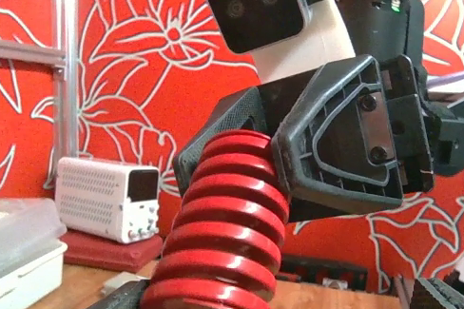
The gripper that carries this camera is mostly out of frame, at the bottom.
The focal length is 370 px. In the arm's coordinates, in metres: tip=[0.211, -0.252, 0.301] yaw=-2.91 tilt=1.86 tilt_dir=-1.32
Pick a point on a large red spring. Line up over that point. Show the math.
Large red spring: pixel (210, 290)
Spot straight below the gripper: (282, 296)
Offset right in the picture ≈ -0.015 m
Offset up in the picture ≈ -0.020 m
Picture right, in the arm's axes = (cos(yaw), sin(yaw)) = (cos(-2.91), sin(-2.91)) = (-0.973, -0.230)
Picture up, in the arm's axes = (-sin(yaw), cos(yaw)) = (0.230, -0.973)
Move = offset right · picture right + offset up · picture up = -0.015 · (-0.973, -0.230) + (-0.020) · (0.230, -0.973) = (0.010, 0.023) m
Target = tip + move = (0.211, -0.252) + (0.010, 0.023) = (0.221, -0.229) m
Distance to move = √(0.010² + 0.023²) = 0.025 m
Lined up before the move (within 0.02 m)? 0.025 ≥ 0.02, so no
